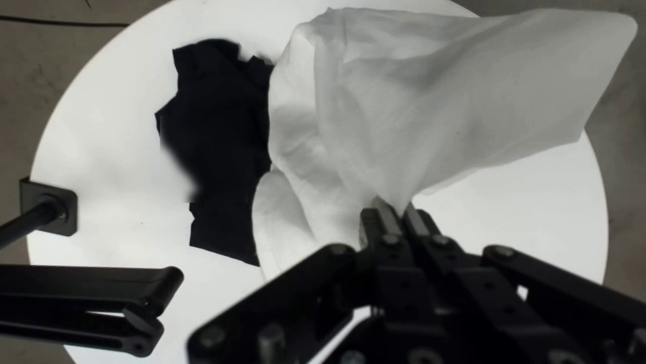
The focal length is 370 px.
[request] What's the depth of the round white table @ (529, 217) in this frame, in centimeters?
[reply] 57.2 cm
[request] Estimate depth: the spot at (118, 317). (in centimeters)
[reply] 35.2 cm
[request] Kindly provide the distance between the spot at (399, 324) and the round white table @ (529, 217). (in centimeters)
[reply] 57.4 cm
